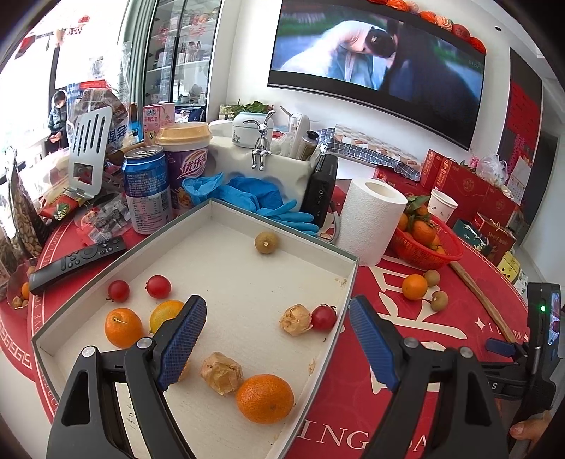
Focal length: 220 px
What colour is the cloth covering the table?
Red with pale patterns
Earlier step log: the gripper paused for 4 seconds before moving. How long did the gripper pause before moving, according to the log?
4 seconds
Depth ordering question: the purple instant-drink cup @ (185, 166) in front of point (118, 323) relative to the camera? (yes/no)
no
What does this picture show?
A black two-fingered gripper reaches over a white tray of fruits and nuts on a cluttered table, with a large screen on the wall behind.
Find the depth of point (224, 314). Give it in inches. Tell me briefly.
7.4 inches or so.
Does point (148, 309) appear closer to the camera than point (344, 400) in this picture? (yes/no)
no
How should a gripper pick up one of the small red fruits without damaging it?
Gently, with a light grip
